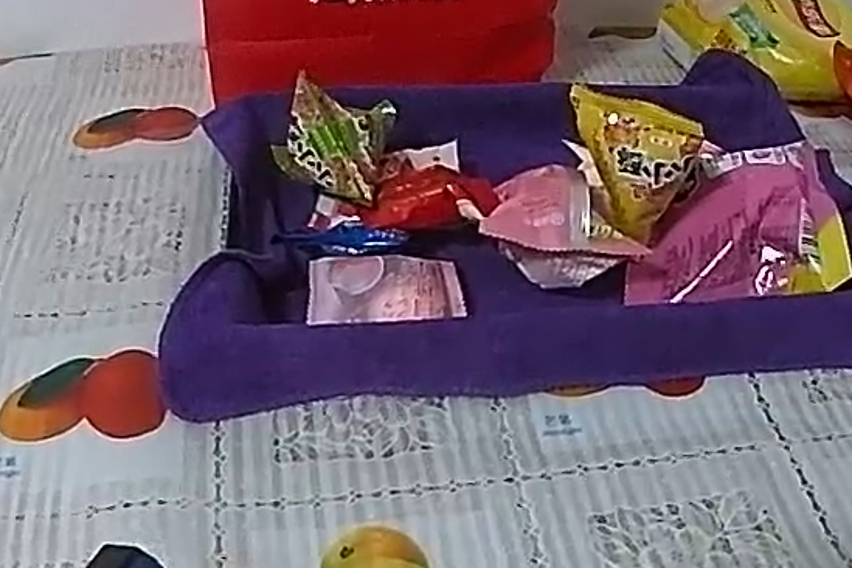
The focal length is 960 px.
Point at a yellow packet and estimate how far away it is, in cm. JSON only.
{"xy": [765, 22], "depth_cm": 65.1}
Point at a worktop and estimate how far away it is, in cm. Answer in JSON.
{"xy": [439, 534], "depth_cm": 36.3}
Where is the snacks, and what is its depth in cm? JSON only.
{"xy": [548, 193], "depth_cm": 44.7}
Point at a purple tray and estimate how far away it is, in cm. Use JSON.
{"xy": [564, 340], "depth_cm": 41.6}
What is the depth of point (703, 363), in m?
0.44
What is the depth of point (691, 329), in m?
0.43
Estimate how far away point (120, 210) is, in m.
0.50
